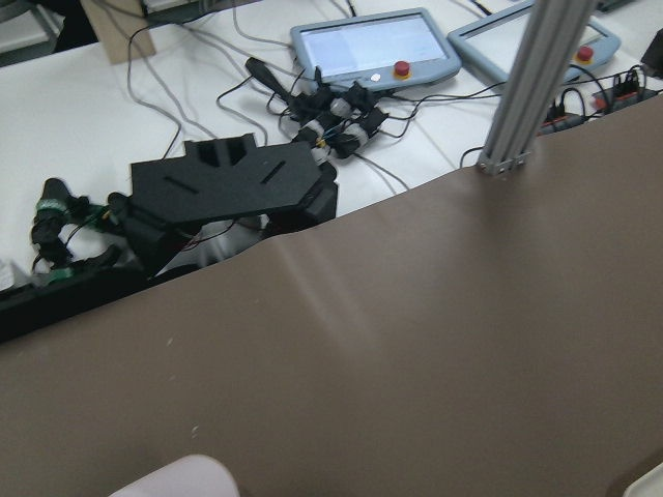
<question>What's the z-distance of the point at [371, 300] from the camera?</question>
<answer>56.7 cm.</answer>
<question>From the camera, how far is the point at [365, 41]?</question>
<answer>96.1 cm.</answer>
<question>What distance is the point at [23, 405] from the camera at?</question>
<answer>49.8 cm.</answer>
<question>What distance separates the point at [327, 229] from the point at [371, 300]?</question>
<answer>11.4 cm.</answer>
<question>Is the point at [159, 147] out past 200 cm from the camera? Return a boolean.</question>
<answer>False</answer>
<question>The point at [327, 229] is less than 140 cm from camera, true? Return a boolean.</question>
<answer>True</answer>
